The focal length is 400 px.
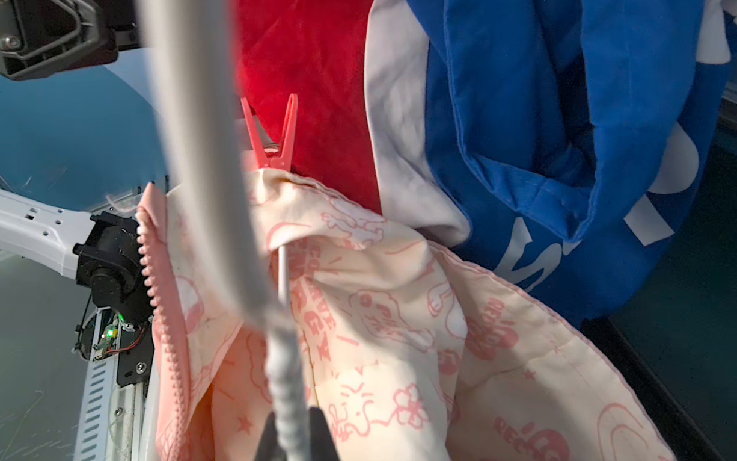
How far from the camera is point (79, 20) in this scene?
0.17 m

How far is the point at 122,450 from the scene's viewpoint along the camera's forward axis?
0.42m

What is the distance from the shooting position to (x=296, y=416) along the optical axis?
7.3cm

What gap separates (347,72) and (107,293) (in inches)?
15.02

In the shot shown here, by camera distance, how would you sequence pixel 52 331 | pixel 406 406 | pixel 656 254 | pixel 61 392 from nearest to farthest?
pixel 406 406 → pixel 656 254 → pixel 61 392 → pixel 52 331

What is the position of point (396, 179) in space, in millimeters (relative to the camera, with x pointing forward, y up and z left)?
(304, 35, -17)

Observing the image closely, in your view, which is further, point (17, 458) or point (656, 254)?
point (17, 458)

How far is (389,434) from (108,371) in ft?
1.64

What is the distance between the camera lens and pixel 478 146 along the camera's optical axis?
27.7 centimetres

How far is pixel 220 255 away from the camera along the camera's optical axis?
0.05 metres

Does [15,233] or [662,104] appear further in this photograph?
[15,233]

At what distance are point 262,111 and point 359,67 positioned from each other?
74 mm

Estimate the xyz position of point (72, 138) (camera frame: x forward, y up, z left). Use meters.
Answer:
(0.646, 0.159, 0.545)

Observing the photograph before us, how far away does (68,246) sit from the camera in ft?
1.30

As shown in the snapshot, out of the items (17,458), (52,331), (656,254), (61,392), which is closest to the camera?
(656,254)

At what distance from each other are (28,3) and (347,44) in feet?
0.61

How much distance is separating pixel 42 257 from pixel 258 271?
487mm

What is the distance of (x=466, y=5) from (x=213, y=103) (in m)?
0.21

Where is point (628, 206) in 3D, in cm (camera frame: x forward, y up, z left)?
(26.0, 1.3, -14.0)

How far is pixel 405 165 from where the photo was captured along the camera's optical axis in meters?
0.31

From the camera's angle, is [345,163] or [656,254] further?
[656,254]

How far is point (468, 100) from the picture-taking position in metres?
0.25

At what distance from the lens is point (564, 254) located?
0.36 m
